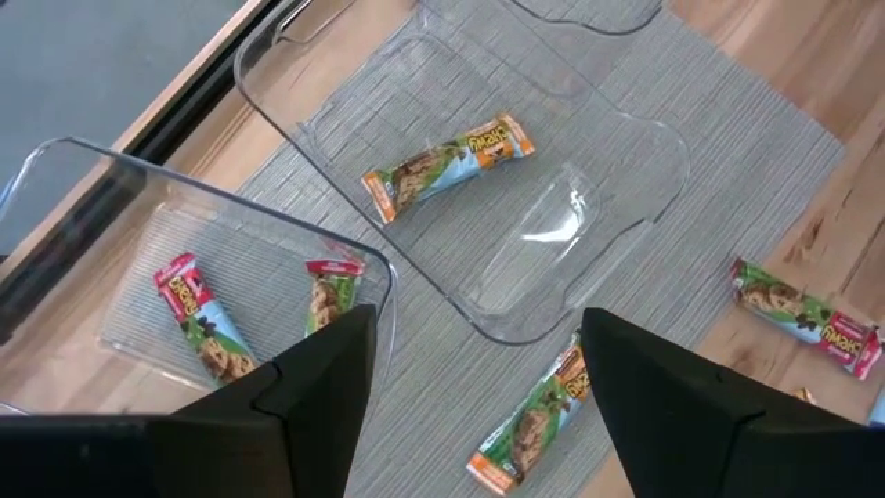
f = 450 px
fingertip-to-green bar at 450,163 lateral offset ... Left: 0.8cm.
